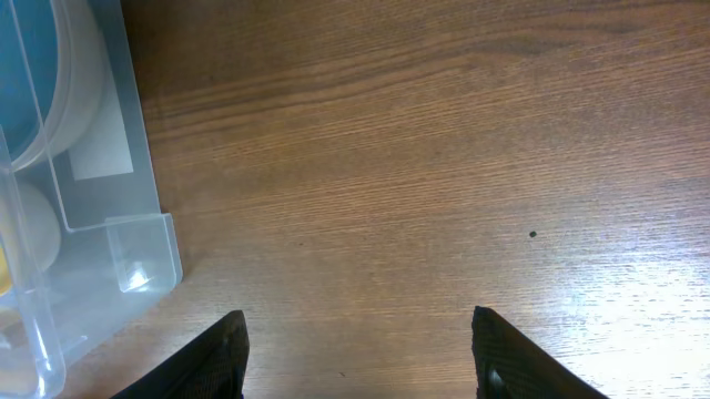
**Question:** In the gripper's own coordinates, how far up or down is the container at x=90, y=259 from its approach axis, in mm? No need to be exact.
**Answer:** Down: 111 mm.

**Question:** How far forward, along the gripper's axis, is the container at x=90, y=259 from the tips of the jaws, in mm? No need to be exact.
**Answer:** 193 mm.

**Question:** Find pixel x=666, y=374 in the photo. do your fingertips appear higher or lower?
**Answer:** Higher.

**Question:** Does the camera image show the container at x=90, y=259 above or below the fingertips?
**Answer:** Above.

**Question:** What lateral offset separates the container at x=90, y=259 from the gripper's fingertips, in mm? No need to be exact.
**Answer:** Left: 234 mm.

